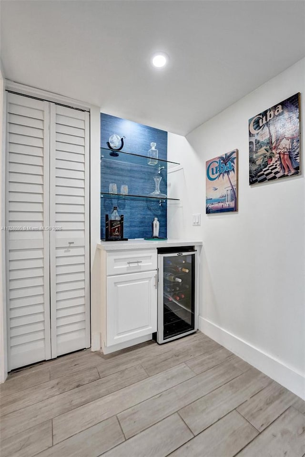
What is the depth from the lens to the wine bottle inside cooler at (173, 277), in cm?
215.8
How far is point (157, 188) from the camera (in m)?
2.572
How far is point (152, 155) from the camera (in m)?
2.502
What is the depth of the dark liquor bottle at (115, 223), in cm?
212.3
